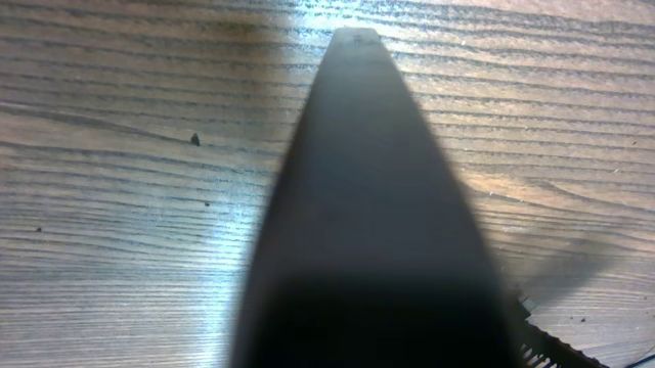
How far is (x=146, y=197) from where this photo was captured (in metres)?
0.138

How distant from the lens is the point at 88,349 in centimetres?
17.6

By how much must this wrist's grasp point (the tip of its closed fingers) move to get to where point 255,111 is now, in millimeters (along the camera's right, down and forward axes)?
(-27, -62, 34)

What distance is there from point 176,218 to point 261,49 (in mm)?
81

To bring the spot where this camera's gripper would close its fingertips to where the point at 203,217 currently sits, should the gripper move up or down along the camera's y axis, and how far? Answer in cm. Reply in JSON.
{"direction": "up", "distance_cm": 1.9}

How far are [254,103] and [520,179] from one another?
0.147m

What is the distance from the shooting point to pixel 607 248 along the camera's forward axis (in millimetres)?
238

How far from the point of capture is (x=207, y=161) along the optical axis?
0.444 feet

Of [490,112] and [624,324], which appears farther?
[624,324]

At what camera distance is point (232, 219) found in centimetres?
15.3

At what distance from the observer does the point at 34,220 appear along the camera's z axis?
0.132 meters

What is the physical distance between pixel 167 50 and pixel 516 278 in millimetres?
247

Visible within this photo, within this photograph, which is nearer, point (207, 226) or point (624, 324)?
point (207, 226)

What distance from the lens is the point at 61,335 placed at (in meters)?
0.167

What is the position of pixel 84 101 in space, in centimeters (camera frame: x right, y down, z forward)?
(-8.4, -2.9, 11.4)

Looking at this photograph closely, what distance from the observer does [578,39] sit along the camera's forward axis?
0.144m

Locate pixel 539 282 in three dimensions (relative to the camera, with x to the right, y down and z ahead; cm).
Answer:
(15.5, 7.2, 24.1)

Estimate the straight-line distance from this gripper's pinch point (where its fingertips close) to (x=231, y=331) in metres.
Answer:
0.125

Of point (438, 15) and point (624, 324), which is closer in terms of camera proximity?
point (438, 15)

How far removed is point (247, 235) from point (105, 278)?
0.069 m

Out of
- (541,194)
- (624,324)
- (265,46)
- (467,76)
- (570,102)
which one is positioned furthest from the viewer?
(624,324)

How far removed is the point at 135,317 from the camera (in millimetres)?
172

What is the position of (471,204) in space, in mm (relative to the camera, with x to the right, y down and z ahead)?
(79, 11, 183)

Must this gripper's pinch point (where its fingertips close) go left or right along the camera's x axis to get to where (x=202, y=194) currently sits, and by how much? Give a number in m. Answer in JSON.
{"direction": "left", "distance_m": 0.053}

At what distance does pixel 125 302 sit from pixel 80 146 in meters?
0.086

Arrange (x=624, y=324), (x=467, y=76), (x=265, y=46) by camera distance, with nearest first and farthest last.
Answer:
(x=265, y=46)
(x=467, y=76)
(x=624, y=324)

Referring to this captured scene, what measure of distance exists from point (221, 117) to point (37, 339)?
0.501 ft
